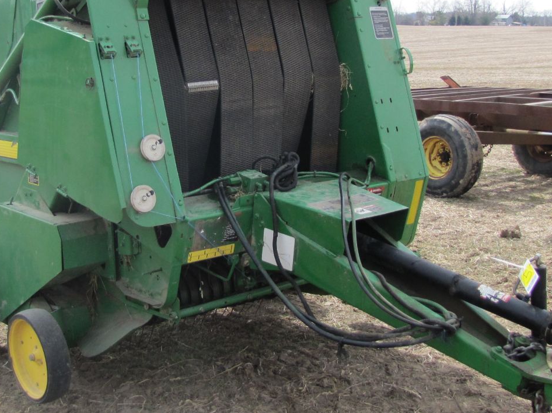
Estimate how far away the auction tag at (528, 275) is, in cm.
309.0
